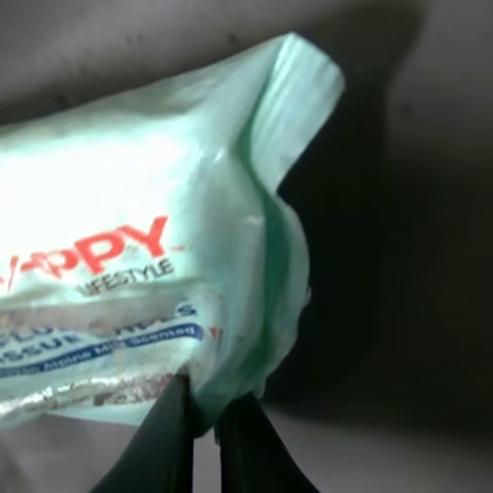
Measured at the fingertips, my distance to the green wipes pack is 4.6 cm.
